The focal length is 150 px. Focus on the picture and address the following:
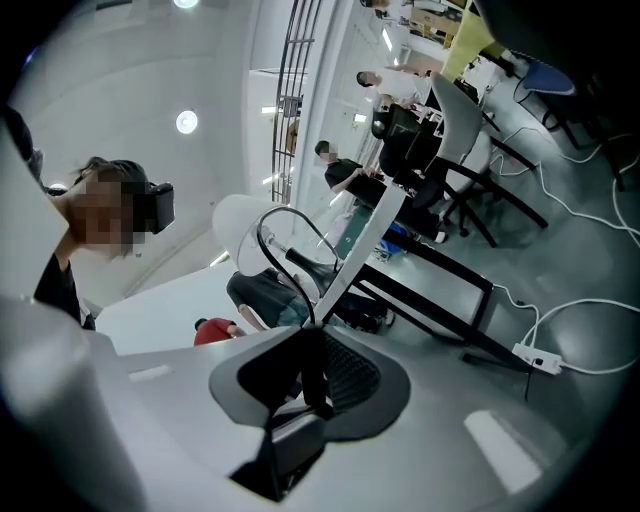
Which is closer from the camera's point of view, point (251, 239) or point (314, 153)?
point (251, 239)

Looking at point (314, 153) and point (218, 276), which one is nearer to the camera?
point (218, 276)

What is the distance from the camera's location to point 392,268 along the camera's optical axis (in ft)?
6.60

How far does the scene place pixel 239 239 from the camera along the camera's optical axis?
29.2 cm

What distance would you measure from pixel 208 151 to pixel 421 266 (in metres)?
5.17

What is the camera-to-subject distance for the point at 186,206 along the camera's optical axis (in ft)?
11.62

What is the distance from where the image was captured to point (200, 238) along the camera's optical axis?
436.0 cm

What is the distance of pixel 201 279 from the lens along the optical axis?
2.09m

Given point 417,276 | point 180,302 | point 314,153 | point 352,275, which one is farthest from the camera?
point 314,153

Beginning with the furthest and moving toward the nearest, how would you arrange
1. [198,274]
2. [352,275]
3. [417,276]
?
[198,274] > [417,276] > [352,275]

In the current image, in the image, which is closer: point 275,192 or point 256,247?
point 256,247

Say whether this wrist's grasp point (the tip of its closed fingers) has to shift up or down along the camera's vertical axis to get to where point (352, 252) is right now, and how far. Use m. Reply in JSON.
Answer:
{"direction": "up", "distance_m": 0.054}

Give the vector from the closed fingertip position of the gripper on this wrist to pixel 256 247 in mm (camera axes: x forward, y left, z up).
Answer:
(295, 160, 69)

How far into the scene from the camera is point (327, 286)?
1.027 feet

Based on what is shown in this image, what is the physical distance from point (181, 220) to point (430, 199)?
564.7 cm

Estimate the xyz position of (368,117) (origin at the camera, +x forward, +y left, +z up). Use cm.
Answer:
(288.6, -127.3, 336.0)

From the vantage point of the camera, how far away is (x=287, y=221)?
426 mm

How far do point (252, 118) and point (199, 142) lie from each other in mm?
1548

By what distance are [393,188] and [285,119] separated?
13.530 feet

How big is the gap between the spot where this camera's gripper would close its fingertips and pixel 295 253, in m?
0.27

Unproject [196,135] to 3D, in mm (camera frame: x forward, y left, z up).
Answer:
(2526, 2937, 2879)

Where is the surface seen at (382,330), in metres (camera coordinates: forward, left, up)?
(1.376, -0.668, -0.788)

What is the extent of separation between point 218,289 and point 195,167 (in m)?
3.49

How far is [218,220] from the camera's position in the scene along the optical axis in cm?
34.5

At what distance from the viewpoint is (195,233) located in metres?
4.31

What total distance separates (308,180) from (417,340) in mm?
3528

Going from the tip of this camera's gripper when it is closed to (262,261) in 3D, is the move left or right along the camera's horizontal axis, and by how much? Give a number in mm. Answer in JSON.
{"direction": "left", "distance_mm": 153}
